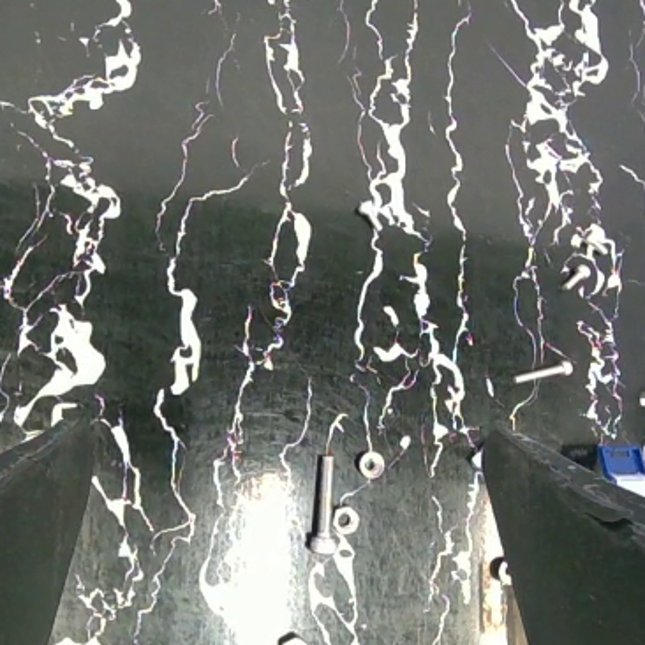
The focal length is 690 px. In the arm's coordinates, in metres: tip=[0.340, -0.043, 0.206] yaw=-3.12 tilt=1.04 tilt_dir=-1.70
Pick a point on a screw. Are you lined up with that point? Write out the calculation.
Screw: at (323, 543)
Going straight down, the gripper lands at: (187, 453)
Offset right in the image ≈ 0.068 m
Offset up in the image ≈ -0.043 m
Image right, in the arm's axes = (cos(yaw), sin(yaw)) = (cos(-3.12), sin(-3.12)) = (-1.000, -0.022)
Image up, in the arm's axes = (-sin(yaw), cos(yaw)) = (0.022, -1.000)
Move = offset right × image right + offset up × image up = 0.068 × (-1.000, -0.022) + (-0.043) × (0.022, -1.000) = (-0.069, 0.042) m
Target = tip + move = (0.340, -0.043) + (-0.069, 0.042) = (0.271, -0.001) m
Length of the move = √((-0.069)² + 0.042²) = 0.081 m
Lined up (within 0.02 m)? 0.081 ≥ 0.02, so no
